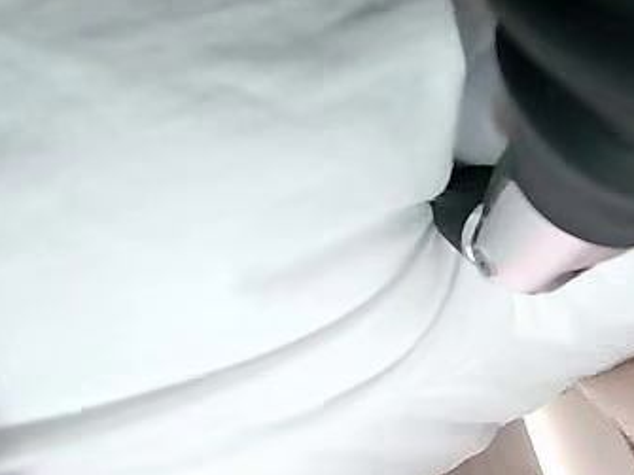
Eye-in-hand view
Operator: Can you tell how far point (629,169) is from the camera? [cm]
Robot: 10.3 cm.
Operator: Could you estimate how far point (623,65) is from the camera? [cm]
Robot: 8.6 cm.
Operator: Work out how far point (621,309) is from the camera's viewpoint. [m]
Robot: 0.153 m.
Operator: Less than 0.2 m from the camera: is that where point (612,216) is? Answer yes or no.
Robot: Yes.
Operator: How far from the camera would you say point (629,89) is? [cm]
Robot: 8.8 cm.
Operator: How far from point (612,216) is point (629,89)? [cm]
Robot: 3.0 cm.
